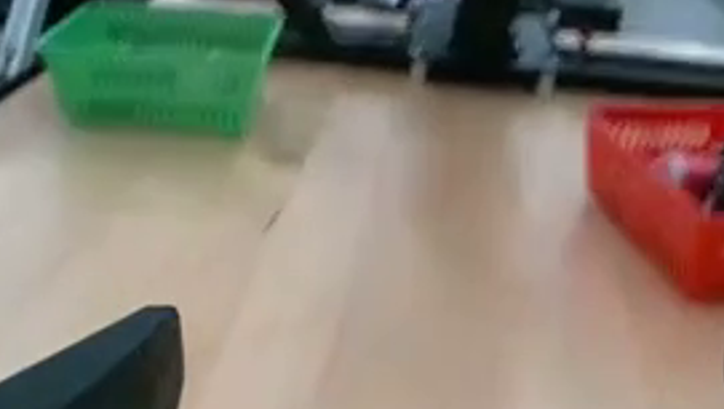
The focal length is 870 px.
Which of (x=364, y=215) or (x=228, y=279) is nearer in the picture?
(x=228, y=279)

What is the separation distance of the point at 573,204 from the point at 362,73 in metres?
0.26

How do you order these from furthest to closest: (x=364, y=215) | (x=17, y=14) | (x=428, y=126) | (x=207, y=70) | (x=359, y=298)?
(x=17, y=14) > (x=428, y=126) > (x=207, y=70) > (x=364, y=215) > (x=359, y=298)

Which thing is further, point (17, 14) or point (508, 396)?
point (17, 14)

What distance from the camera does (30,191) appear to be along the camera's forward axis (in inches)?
20.01

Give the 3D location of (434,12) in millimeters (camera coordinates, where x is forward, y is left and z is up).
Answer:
(786, -66, 175)

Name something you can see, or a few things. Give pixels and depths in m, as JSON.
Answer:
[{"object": "tray", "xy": [161, 65], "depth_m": 0.575}]

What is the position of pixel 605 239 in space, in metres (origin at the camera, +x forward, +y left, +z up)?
(0.498, -0.141, -0.020)

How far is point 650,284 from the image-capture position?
459 millimetres

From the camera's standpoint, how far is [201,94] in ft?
1.92

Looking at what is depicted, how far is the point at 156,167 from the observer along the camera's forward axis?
548mm

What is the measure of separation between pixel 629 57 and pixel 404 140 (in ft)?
0.91

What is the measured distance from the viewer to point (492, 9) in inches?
28.60

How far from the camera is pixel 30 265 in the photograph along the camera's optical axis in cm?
43.7

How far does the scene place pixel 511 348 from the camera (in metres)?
0.40

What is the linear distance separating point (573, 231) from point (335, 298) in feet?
0.53

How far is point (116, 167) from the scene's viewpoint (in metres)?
0.55

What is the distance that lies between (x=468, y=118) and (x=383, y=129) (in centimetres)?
7.1
